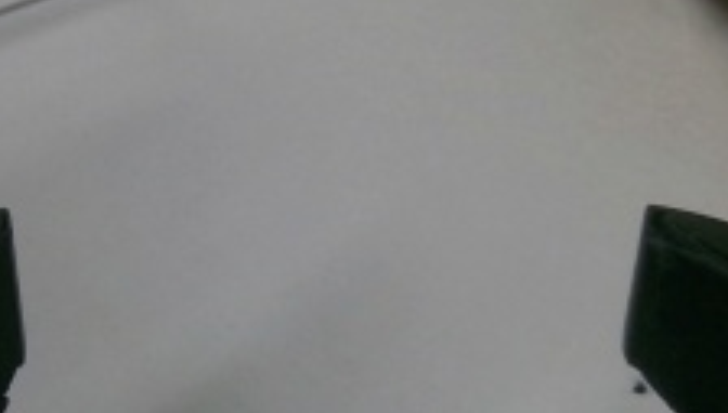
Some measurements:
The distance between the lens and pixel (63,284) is 0.152 meters.
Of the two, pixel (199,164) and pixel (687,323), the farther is pixel (199,164).
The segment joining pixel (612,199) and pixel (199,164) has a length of 0.114 meters.
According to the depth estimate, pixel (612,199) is 0.207 meters from the camera.
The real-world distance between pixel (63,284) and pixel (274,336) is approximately 0.049 meters.
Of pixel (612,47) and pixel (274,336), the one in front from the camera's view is pixel (274,336).
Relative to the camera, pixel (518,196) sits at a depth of 0.200 meters.
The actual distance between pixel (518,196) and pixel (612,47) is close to 0.085 meters.
